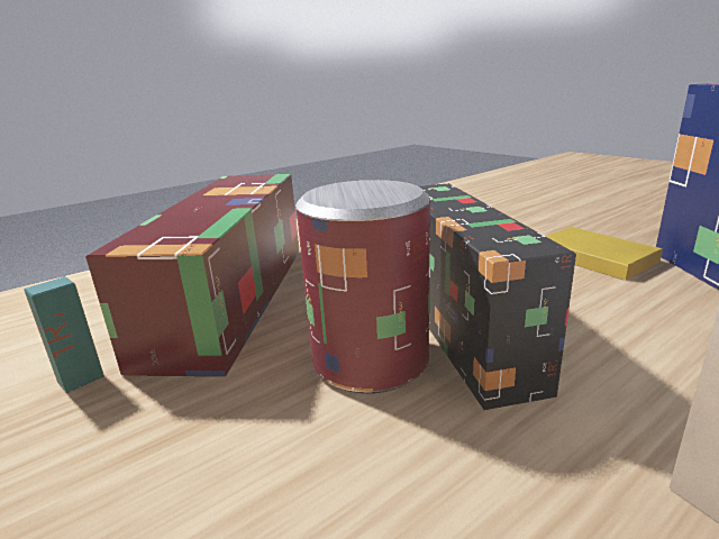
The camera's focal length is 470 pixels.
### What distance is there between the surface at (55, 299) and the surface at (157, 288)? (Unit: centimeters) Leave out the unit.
5.8

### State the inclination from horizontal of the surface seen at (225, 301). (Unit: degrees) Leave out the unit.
90

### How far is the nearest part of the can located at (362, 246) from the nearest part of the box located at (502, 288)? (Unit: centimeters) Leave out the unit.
1.1

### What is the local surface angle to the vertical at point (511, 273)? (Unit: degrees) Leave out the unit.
0

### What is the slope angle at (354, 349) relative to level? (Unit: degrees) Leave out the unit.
90

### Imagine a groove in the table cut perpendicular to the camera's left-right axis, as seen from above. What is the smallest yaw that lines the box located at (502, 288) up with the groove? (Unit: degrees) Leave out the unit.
10

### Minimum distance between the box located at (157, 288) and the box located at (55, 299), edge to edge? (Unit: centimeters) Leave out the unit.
1.1

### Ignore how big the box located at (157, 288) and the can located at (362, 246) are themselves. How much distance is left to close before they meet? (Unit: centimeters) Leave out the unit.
5.2

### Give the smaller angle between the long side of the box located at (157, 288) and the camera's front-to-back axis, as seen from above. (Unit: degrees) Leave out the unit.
6

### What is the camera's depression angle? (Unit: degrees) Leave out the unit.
23

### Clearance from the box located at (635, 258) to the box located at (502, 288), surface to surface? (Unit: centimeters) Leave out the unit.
10.9

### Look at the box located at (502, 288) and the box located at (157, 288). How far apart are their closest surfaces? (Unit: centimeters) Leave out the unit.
10.7

